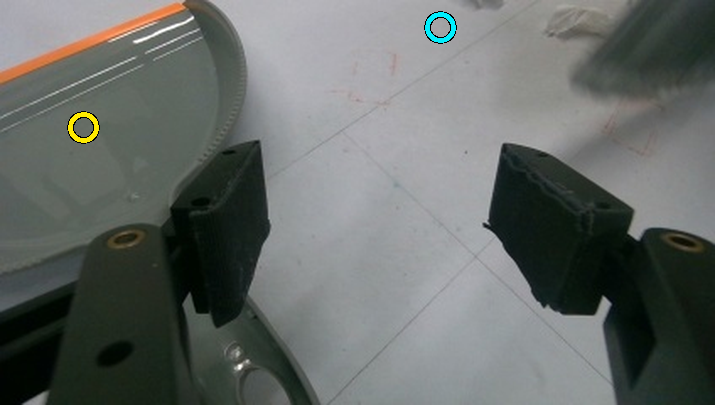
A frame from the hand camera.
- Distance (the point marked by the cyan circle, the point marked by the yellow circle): 21.5 cm
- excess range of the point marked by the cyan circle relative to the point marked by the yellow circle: 5.5 cm
